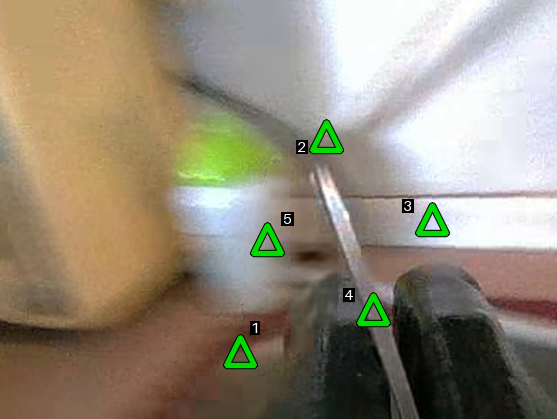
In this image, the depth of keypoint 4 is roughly 7.6 cm.
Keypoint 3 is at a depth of 38.6 cm.
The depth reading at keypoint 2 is 39.6 cm.
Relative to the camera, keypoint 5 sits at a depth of 35.7 cm.
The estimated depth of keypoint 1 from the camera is 33.4 cm.
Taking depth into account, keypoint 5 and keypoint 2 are 8.6 cm apart.
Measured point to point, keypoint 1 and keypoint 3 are 15.3 cm apart.
